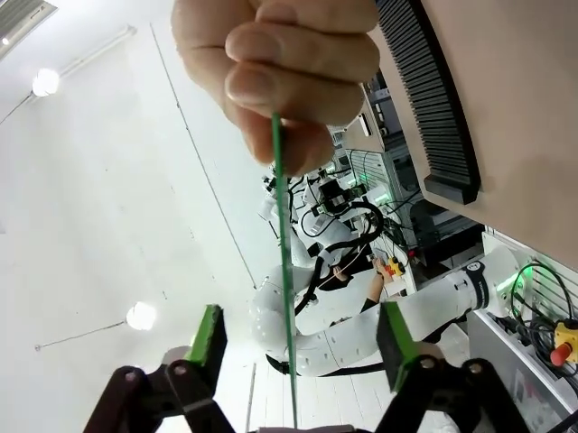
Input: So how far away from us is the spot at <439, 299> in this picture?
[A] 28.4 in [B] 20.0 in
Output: A
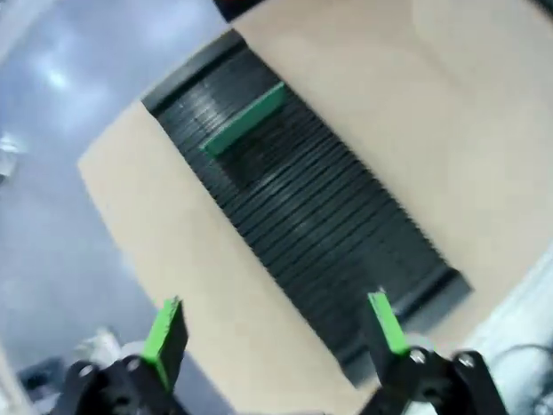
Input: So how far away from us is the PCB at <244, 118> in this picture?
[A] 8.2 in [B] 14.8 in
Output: B
